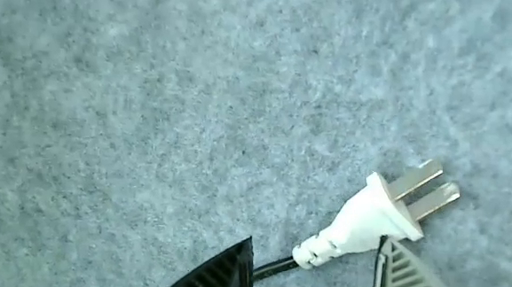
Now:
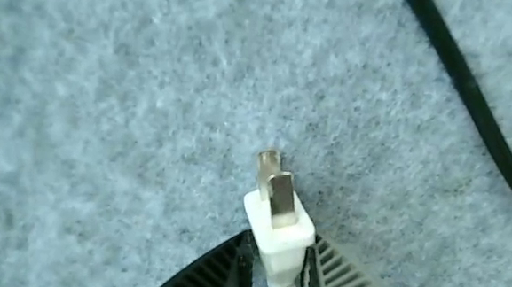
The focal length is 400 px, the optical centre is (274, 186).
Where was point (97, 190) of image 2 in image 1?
[415, 136]
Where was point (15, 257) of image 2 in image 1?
[323, 178]
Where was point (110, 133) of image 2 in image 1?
[452, 87]
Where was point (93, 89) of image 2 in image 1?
[456, 45]
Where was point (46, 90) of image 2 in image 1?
[418, 39]
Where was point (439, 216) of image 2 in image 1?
out of view
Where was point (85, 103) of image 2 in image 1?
[444, 56]
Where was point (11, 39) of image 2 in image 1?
out of view
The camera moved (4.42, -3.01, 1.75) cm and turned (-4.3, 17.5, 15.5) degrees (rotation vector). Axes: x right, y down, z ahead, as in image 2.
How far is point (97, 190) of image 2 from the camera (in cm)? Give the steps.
Match in image 1: (415, 136)
Lens distortion: small
Corrected for the turn = (415, 136) rotated by (4.3, -17.5, -15.5) degrees = (268, 90)
Disparity in x = 268 − 97 = 171 px
Pixels from centre = 268 − 274 = -6 px
Depth = (focal length × move right − pixels from centre × move ahead) / disparity = (400 × 4.42 − (-6) × 1.75) / 171 = (1768 − (-10.5)) / 171 = 1778.5 / 171 = 10.4 cm
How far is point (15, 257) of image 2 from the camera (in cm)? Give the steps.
Match in image 1: (323, 178)
Lens distortion: small
Corrected for the turn = (323, 178) rotated by (4.3, -17.5, -15.5) degrees = (193, 151)
Disparity in x = 193 − 15 = 178 px
Pixels from centre = 193 − 274 = -81 px
Depth = (focal length × move right − pixels from centre × move ahead) / disparity = (400 × 4.42 − (-81) × 1.75) / 178 = (1768 − (-141.75)) / 178 = 1909.75 / 178 = 10.7 cm
